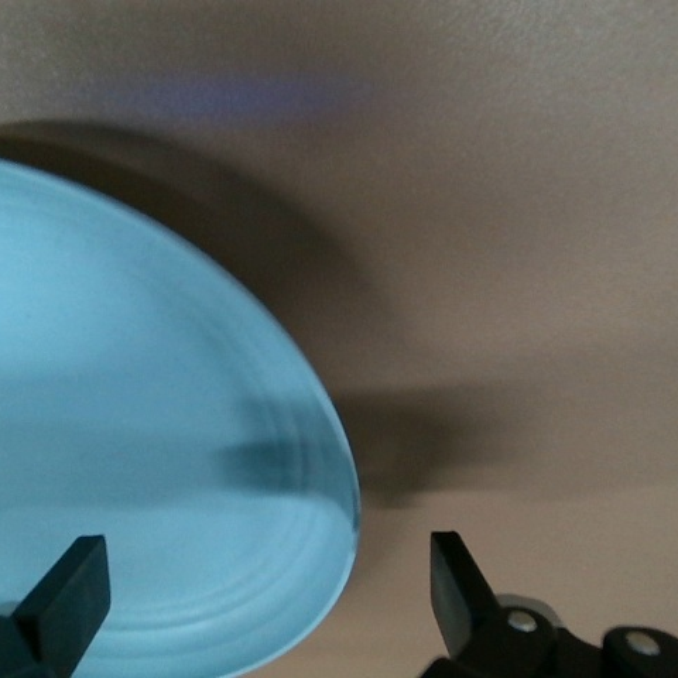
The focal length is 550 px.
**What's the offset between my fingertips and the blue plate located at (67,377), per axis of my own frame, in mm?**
The move is 62 mm to the left, 48 mm up and 8 mm forward.

